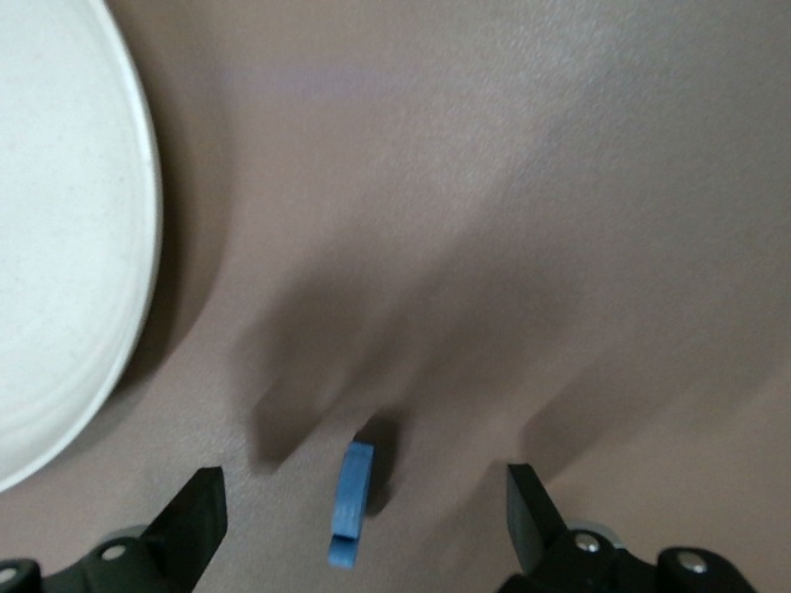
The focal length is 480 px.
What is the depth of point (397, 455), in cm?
15.8
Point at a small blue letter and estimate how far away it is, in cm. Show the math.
Location: (352, 504)
Opposite edges: (340, 566), (360, 442)
Size in pixels = √((360 − 340)² + (566 − 442)²) = 126 px
True size ≈ 3.7 cm
Depth = focal length × true size ÷ size in pixels = 480 × 3.7 ÷ 126 = 14.1 cm
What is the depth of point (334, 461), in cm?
16.0
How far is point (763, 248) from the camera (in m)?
0.139
